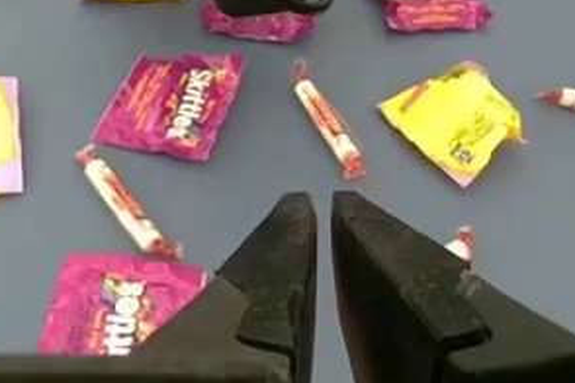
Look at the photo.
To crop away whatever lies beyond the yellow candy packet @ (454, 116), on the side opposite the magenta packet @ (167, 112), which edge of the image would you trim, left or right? Right
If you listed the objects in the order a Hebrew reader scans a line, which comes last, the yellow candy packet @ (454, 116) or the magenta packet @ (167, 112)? The magenta packet
